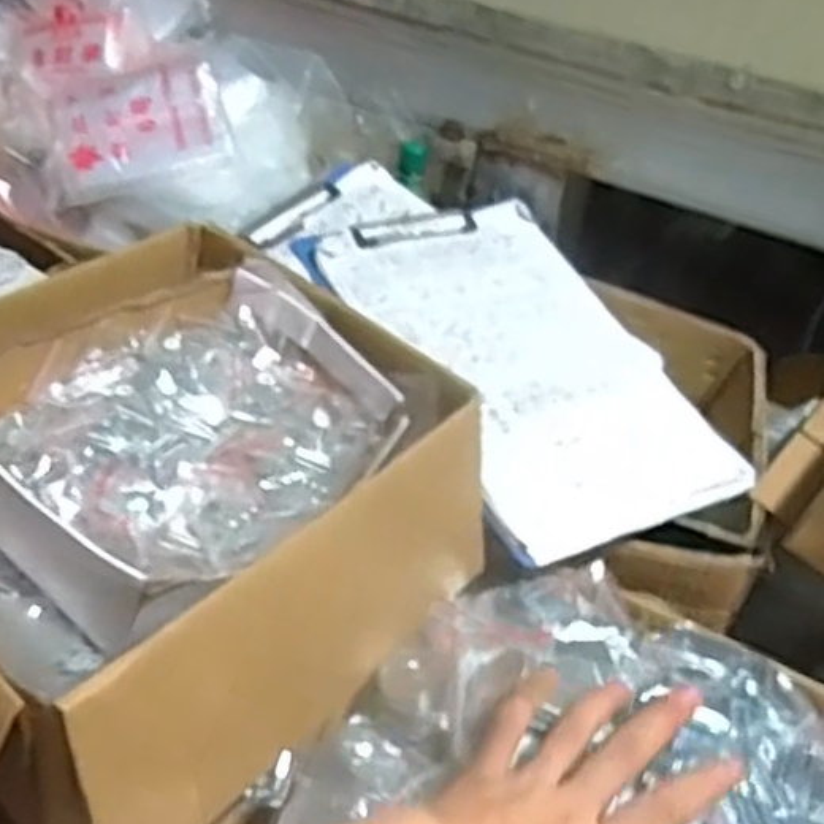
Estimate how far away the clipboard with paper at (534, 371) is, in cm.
75.8
